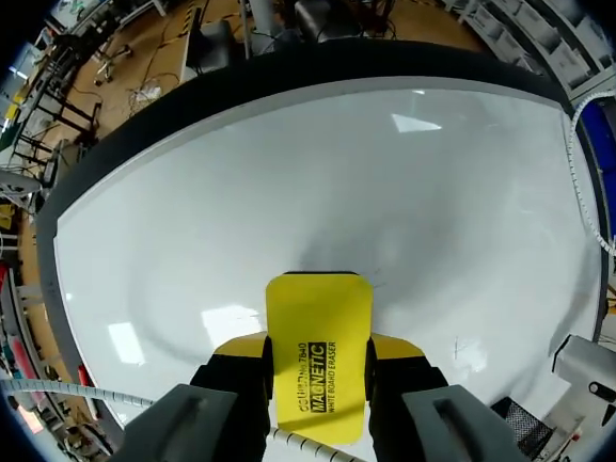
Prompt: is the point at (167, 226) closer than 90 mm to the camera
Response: No.

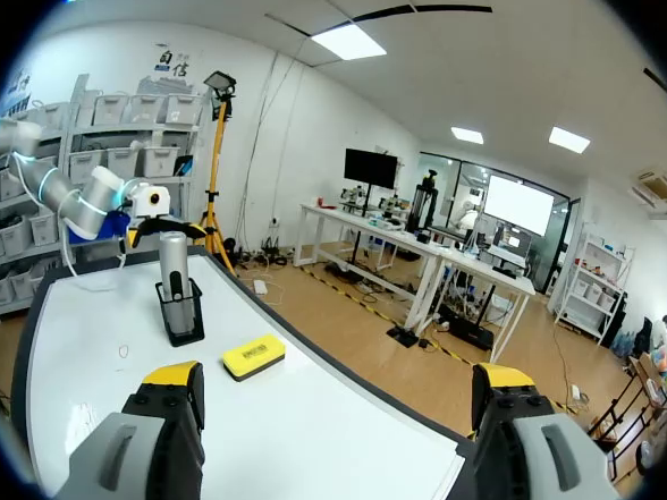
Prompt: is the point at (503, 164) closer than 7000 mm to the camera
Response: Yes.

